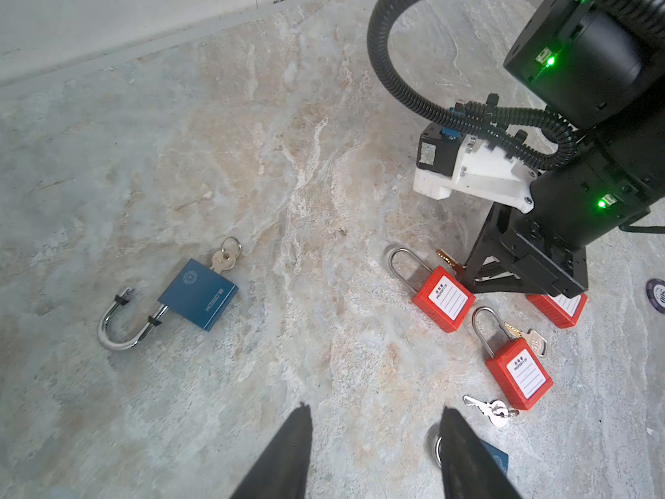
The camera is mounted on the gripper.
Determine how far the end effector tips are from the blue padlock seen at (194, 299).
approx 8.1 inches
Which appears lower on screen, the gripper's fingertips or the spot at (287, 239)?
the gripper's fingertips
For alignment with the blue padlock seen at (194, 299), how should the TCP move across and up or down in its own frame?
left by 5.4 inches; down by 2.3 inches
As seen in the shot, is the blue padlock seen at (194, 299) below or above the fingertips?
above
